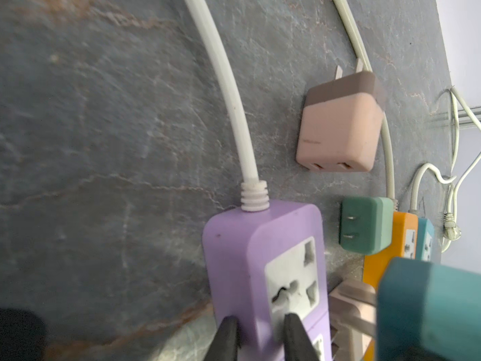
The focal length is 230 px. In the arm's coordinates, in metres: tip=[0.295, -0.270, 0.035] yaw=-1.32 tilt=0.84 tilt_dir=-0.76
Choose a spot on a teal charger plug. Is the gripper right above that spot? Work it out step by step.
Teal charger plug: pixel (471, 316)
Going straight down, the gripper lands at: (253, 331)
Error right in the picture ≈ 0.016 m
Error up in the picture ≈ 0.025 m
Picture right, in the arm's axes = (cos(yaw), sin(yaw)) = (cos(-1.32), sin(-1.32)) = (0.248, -0.969)
Picture up, in the arm's axes = (-sin(yaw), cos(yaw)) = (0.969, 0.248)
Move = error right × picture right + error up × picture up = 0.016 × (0.248, -0.969) + 0.025 × (0.969, 0.248) = (0.028, -0.009) m
New position = tip + move = (0.295, -0.270) + (0.028, -0.009) = (0.323, -0.279) m
Distance to move = √(0.028² + (-0.009)²) = 0.029 m
Lined up (within 0.02 m)? 0.029 ≥ 0.02, so no
